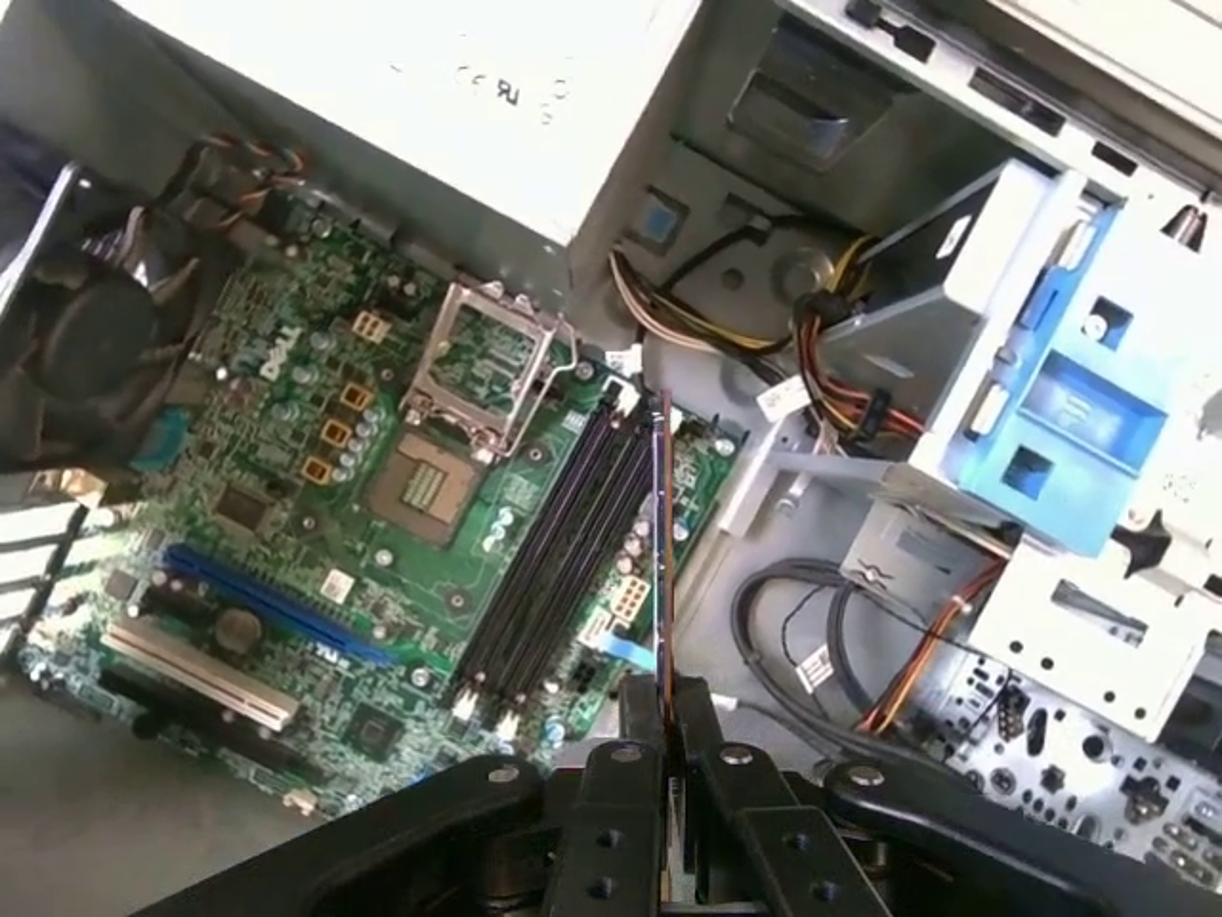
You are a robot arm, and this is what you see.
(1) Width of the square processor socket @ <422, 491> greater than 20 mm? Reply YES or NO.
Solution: YES
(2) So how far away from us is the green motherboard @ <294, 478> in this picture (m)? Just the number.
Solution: 0.335
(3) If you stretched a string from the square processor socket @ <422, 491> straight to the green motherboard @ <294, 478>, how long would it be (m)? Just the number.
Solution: 0.057
